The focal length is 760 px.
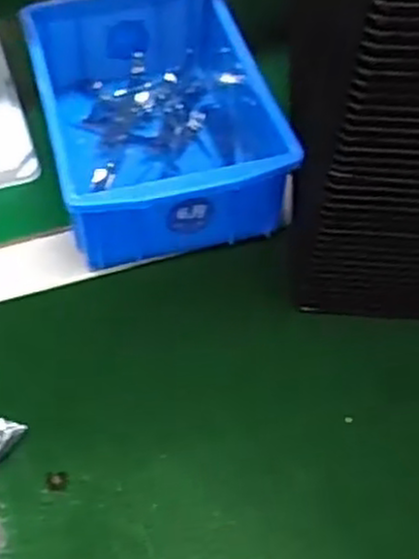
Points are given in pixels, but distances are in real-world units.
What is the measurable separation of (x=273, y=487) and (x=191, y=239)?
6.28 inches

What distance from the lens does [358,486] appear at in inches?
14.80

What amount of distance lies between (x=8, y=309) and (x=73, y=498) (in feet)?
0.434

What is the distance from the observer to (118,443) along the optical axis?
0.393 meters

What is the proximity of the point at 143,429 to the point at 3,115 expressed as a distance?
0.870ft

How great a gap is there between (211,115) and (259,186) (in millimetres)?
125

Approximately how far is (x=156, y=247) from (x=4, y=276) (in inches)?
3.76

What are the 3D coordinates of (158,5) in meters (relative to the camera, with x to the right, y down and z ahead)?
(-0.038, -0.189, 0.564)

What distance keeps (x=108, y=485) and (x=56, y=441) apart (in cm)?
3.9

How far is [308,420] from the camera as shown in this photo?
1.342 ft

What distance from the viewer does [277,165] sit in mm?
437

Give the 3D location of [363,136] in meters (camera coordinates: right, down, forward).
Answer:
(0.068, -0.062, 0.363)

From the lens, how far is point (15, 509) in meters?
0.362

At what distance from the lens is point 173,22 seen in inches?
22.44

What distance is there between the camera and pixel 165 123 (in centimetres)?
54.4

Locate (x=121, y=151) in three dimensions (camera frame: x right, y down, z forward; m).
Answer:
(-0.060, -0.083, 0.521)

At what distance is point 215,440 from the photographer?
400 millimetres

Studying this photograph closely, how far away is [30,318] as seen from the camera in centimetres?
44.4
